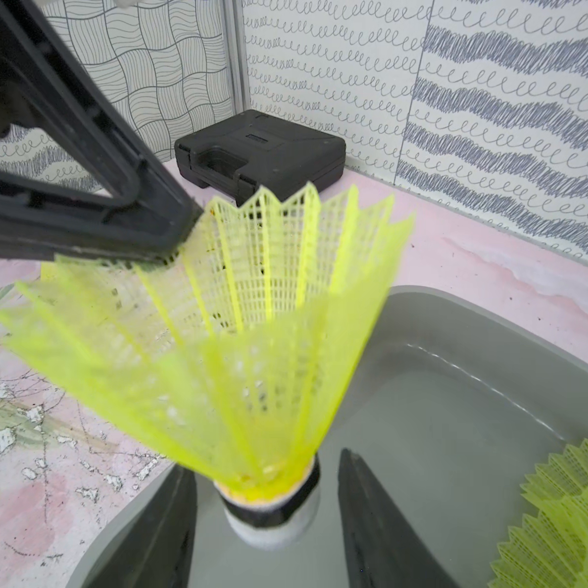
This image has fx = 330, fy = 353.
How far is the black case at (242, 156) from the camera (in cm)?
53.7
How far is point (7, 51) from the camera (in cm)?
7.9
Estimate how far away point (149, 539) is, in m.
0.07
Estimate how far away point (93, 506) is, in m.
0.25
